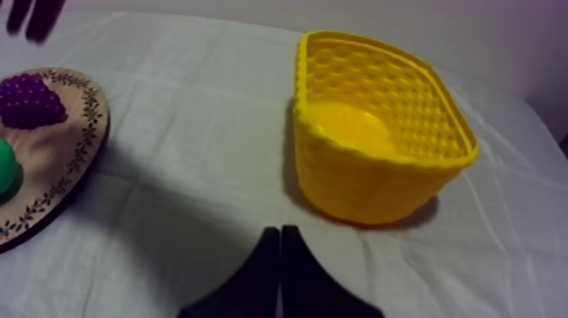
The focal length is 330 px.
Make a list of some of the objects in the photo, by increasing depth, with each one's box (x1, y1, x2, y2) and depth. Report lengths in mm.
wooden plate: [0, 69, 109, 251], 275 mm
purple toy grapes: [0, 74, 67, 129], 280 mm
yellow plastic basket: [293, 31, 478, 224], 424 mm

